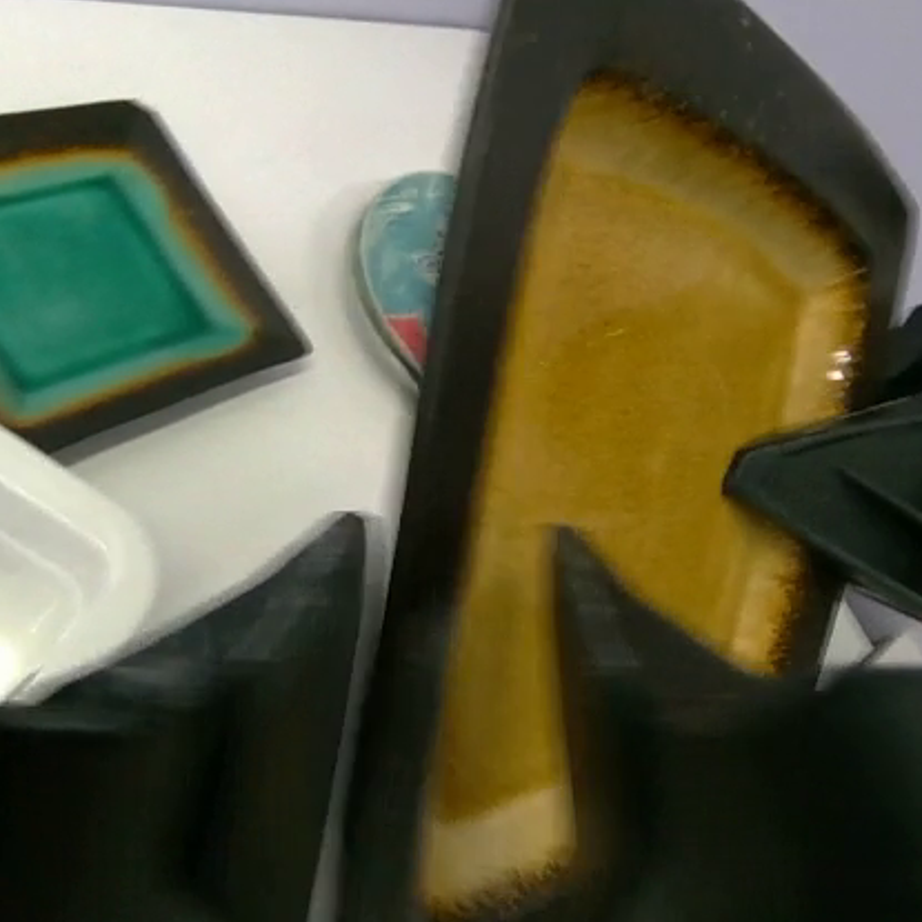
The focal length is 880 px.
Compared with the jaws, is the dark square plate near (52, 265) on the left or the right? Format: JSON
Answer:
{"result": "left"}
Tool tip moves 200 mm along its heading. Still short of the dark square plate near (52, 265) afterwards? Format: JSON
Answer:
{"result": true}
